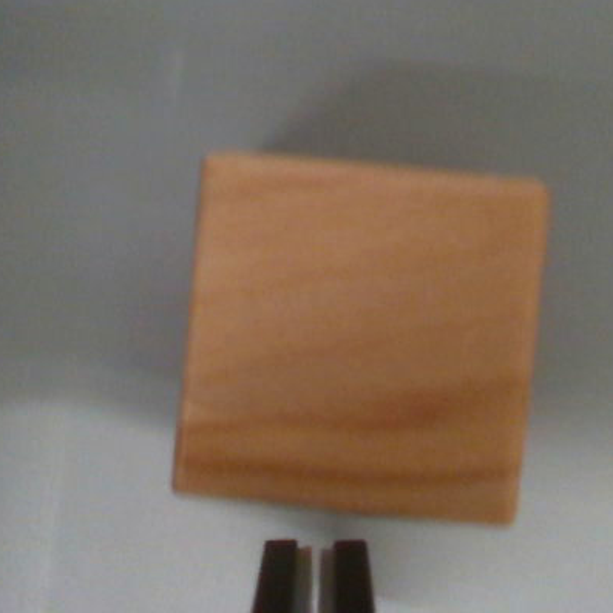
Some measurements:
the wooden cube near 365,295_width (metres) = 0.04
